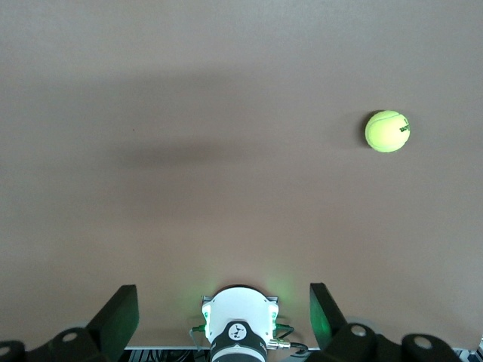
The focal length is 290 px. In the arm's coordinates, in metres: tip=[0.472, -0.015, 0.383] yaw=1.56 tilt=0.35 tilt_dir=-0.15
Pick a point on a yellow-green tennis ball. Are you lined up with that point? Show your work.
Yellow-green tennis ball: at (388, 131)
Where the gripper would land: (245, 116)
Offset right in the picture ≈ 0.232 m
Offset up in the picture ≈ -0.012 m
Picture right, in the arm's axes = (cos(yaw), sin(yaw)) = (cos(1.56), sin(1.56)) = (0.011, 1.000)
Picture up, in the arm's axes = (-sin(yaw), cos(yaw)) = (-1.000, 0.011)
Move = offset right × picture right + offset up × picture up = 0.232 × (0.011, 1.000) + (-0.012) × (-1.000, 0.011) = (0.015, 0.232) m
New position = tip + move = (0.472, -0.015) + (0.015, 0.232) = (0.487, 0.217) m
Distance to move = √(0.015² + 0.232²) = 0.232 m
Lined up (within 0.02 m)? 0.232 ≥ 0.02, so no
